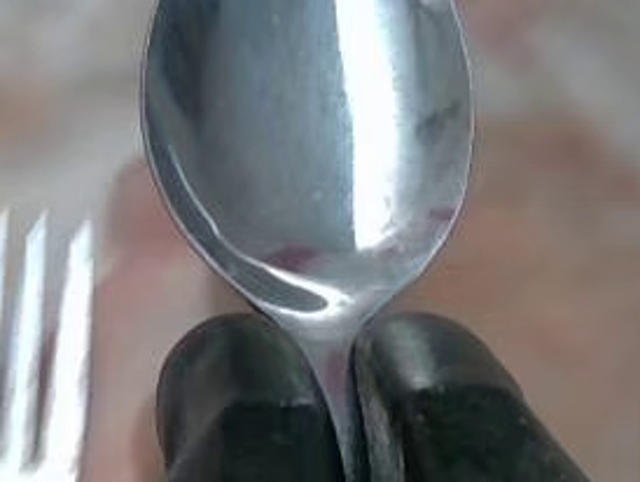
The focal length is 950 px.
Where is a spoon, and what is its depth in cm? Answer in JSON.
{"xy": [309, 90], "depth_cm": 11.6}
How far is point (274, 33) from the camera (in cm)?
11.7
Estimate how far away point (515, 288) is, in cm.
14.4
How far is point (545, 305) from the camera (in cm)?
14.4
